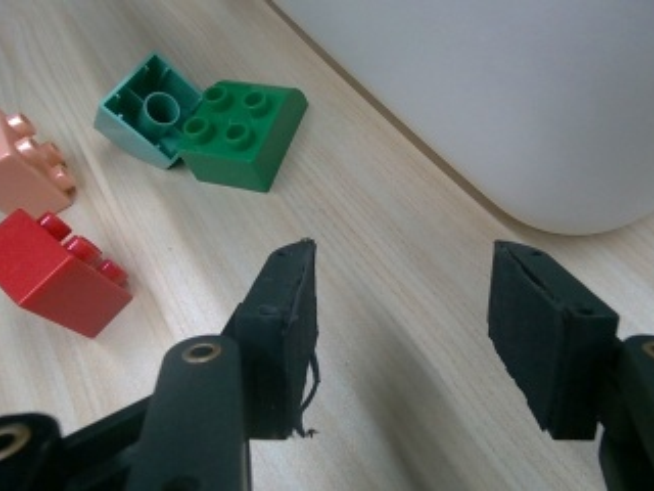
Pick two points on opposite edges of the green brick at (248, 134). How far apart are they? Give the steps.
Real size: about 3.8 cm
Endpoints: (185, 123), (288, 142)
Size in the image = sqrt((288 - 185)^2 + (142 - 123)^2) = 105 px
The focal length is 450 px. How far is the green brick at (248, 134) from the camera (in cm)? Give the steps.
Depth = focal length * real size / size in the image = 450 * 3.8 / 105 = 16.3 cm
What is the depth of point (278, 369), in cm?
6.9
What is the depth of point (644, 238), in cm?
14.5
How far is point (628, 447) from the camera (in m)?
0.064
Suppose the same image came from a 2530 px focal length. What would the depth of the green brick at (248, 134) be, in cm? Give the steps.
Depth = focal length * real size / size in the image = 2530 * 3.8 / 105 = 91.6 cm
